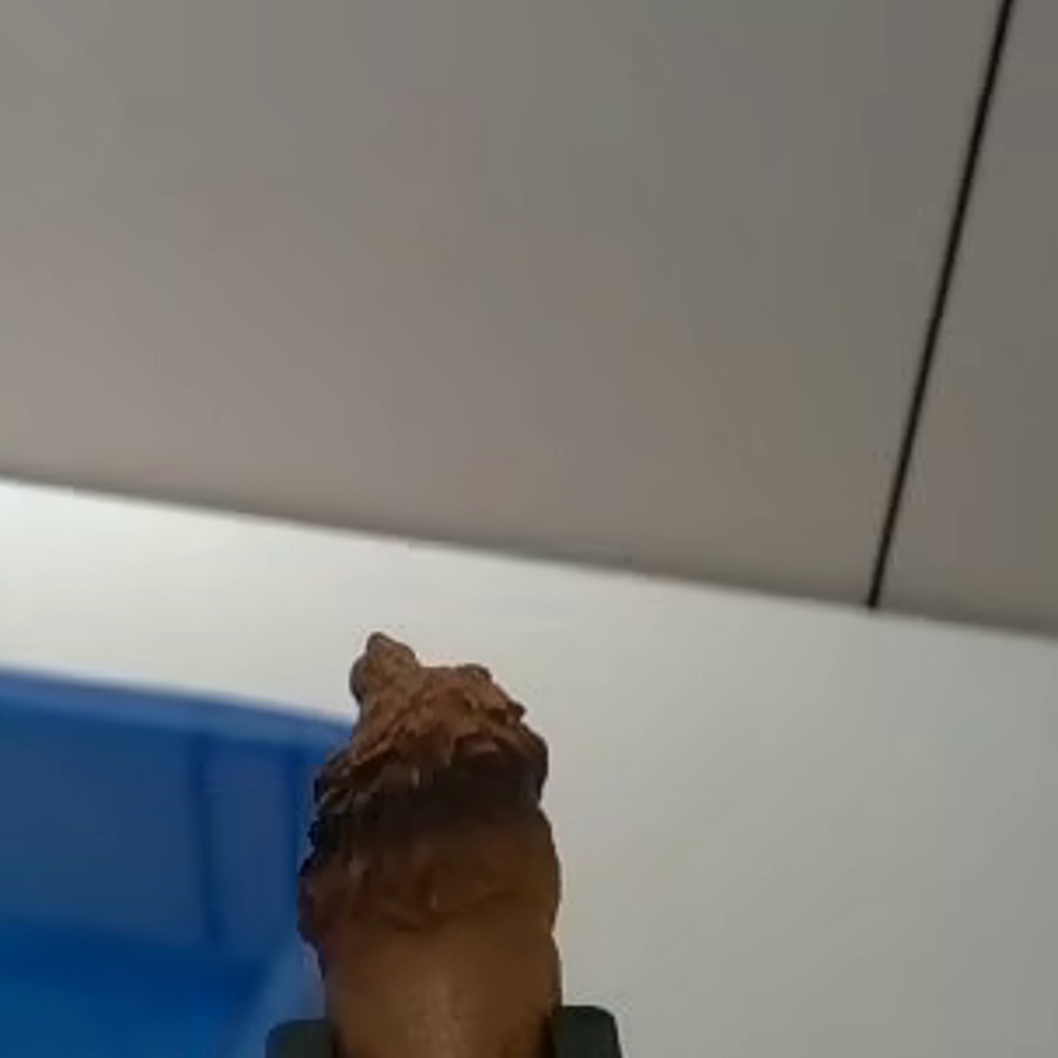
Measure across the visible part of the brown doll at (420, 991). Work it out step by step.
Physical size ≈ 2.8 cm
Endpoints: (326, 991), (556, 991)
Size in pixels = 556 - 326 = 230 px
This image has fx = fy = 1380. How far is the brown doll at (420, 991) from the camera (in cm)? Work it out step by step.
Distance = focal length × physical size / size in pixels = 1380 × 2.8 / 230 = 16.8 cm
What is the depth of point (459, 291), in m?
0.51
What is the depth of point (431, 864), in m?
0.17
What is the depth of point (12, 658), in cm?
47.9
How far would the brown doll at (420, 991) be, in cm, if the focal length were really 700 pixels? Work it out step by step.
Distance = focal length × physical size / size in pixels = 700 × 2.8 / 230 = 8.5 cm
